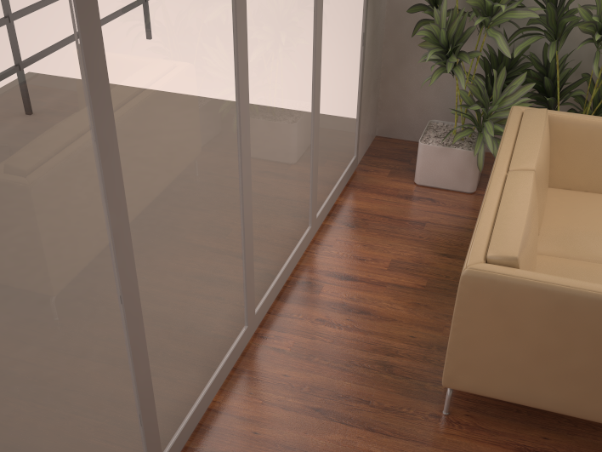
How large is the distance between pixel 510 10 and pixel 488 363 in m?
2.23

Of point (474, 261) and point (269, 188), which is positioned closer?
point (474, 261)

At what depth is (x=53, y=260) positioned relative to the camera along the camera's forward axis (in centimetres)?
202

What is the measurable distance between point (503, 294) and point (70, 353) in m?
1.67

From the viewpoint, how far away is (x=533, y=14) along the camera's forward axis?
4301 mm

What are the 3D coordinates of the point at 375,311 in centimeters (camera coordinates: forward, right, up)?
(401, 40, -46)

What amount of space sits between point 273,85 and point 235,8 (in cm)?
59

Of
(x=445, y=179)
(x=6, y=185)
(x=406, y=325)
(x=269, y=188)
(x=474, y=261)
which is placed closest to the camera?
(x=6, y=185)

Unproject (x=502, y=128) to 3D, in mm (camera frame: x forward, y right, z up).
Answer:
(4840, 1265, 608)

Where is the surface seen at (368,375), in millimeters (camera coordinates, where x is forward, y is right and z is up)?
(3571, 326, -721)

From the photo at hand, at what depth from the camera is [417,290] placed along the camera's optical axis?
4.18 meters

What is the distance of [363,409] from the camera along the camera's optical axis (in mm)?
3371

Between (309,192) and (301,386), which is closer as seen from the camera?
(301,386)

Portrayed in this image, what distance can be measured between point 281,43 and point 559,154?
1821 mm

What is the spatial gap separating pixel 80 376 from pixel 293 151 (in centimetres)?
200

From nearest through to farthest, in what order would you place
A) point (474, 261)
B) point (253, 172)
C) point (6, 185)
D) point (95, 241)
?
point (6, 185), point (95, 241), point (474, 261), point (253, 172)

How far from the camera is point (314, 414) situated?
3.34 meters

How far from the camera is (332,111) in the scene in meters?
4.55

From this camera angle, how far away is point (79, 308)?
2.18m

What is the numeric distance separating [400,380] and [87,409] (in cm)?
170

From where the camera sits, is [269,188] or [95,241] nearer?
[95,241]

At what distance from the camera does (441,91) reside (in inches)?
221

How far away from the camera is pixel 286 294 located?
4.14 meters
